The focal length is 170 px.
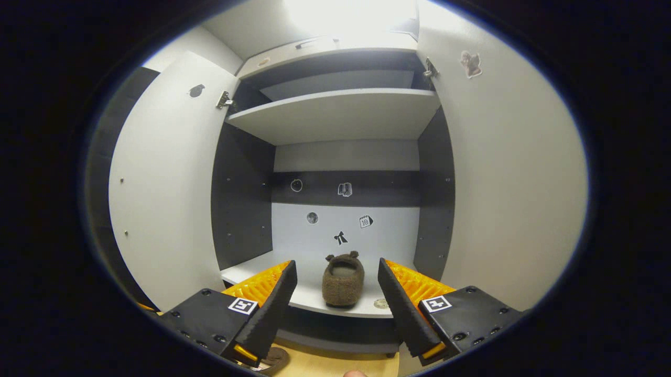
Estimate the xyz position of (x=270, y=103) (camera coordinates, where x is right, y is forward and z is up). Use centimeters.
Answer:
(-14.1, 29.2, 21.4)

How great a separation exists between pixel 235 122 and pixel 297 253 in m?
0.492

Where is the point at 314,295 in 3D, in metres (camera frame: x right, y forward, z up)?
(-0.047, 0.291, -0.246)

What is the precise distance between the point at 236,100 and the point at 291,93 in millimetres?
184

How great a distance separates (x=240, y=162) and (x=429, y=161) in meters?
0.487

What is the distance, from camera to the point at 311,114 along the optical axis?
337 millimetres

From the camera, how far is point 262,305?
71 millimetres

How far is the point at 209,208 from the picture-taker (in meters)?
0.296

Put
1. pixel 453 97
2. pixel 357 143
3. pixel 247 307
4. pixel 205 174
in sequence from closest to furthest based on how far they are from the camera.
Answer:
pixel 247 307
pixel 453 97
pixel 205 174
pixel 357 143

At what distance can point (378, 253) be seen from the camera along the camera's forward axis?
0.477 m

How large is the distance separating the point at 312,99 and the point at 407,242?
19.40 inches

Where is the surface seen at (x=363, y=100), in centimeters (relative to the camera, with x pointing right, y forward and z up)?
(5.2, 27.5, 20.1)

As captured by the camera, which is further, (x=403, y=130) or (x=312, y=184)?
(x=312, y=184)

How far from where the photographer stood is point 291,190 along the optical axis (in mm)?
545

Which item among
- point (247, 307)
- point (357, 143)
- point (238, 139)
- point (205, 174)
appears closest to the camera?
point (247, 307)

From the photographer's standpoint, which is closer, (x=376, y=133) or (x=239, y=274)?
(x=239, y=274)

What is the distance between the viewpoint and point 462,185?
18.3 centimetres

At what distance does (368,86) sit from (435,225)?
454 mm

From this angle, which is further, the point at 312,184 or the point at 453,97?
the point at 312,184

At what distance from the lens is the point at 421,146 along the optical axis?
0.424 meters

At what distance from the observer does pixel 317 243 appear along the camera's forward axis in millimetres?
518

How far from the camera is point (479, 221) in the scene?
13.4 centimetres

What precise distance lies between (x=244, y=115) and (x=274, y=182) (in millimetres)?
299
